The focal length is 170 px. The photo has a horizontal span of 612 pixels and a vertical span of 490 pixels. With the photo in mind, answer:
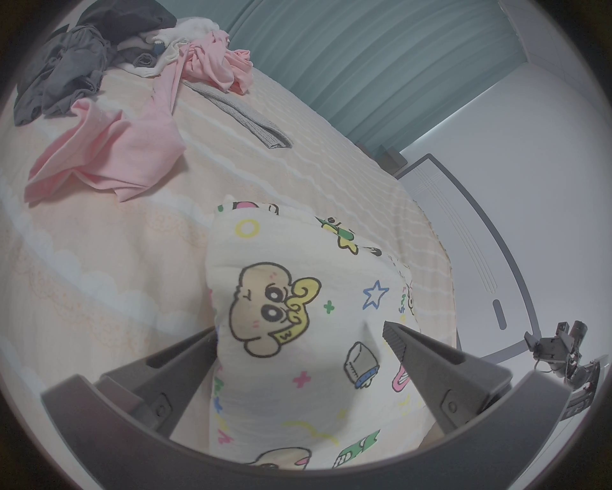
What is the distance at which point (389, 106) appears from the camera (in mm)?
1039

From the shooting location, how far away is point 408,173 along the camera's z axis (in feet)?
3.901

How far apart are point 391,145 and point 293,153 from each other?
5.345 ft

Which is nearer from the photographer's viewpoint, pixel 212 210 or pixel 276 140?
pixel 212 210

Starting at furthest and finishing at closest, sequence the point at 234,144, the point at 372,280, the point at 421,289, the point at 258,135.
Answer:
the point at 421,289 → the point at 258,135 → the point at 234,144 → the point at 372,280

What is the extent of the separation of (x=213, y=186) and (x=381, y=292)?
166 mm

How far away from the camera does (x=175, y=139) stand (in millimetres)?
94

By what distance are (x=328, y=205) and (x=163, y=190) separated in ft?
0.728

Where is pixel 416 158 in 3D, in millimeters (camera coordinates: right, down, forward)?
(966, -750, 1167)

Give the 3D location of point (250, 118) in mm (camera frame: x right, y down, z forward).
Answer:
(-94, -216, 231)

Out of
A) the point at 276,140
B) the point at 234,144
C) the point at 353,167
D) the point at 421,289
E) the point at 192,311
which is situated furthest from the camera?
the point at 353,167

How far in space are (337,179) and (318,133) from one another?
295mm

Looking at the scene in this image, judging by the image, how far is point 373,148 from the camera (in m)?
1.439

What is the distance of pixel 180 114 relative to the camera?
0.140 meters

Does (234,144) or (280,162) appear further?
(280,162)

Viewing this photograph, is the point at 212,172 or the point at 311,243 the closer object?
the point at 311,243

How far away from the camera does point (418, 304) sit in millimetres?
356

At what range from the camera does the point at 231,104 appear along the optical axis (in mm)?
212

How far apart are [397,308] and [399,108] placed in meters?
1.706

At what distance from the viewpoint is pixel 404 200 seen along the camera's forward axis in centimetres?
71.5

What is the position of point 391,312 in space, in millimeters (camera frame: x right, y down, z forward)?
(69, 55, 118)

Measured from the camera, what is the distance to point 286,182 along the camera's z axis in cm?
21.5

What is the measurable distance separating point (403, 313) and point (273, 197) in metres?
0.176
